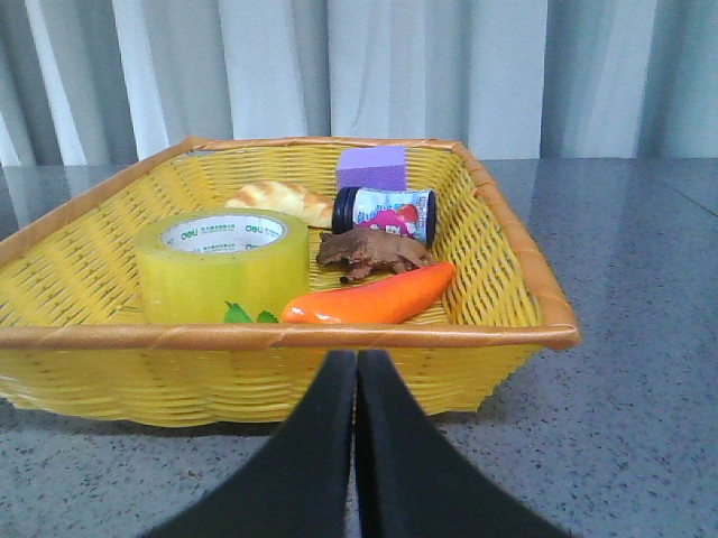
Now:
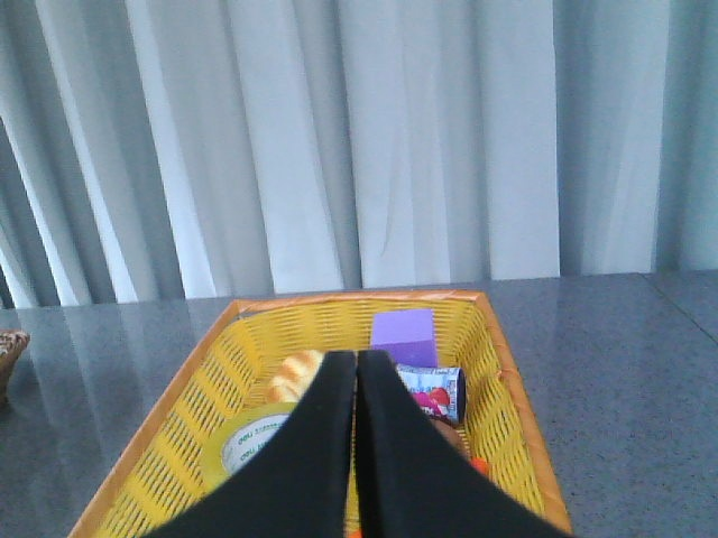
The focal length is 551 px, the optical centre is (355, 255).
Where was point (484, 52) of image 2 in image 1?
out of view
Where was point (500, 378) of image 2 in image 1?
[476, 195]
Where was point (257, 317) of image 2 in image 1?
[213, 156]
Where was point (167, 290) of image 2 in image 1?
[120, 156]
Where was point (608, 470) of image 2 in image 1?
[584, 288]
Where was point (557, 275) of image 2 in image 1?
[536, 156]
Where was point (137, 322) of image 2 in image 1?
[83, 179]
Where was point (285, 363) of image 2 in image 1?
[241, 190]
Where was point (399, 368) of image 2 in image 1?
[366, 189]
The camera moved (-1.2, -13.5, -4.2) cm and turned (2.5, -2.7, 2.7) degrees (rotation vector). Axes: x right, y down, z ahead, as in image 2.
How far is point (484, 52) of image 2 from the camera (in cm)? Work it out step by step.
Same point in image 1: out of view, so can't triangulate
Depth by eye ≈ 64.1 cm
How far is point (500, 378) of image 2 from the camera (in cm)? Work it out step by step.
Same point in image 1: (476, 195)
Lens distortion: small
With the camera's turn undone = (476, 195) rotated by (-2.5, 2.7, -2.7) degrees = (501, 212)
Disparity in y = 212 − 378 = -166 px
Pixels from centre = 212 − 255 = -43 px
Depth = (focal length × move down − pixels from centre × move ahead) / disparity = (551 × (-13.5) − (-43) × (-4.2)) / (-166) = (-7438.5 − 180.6) / (-166) = -7619.1 / (-166) = 45.9 cm
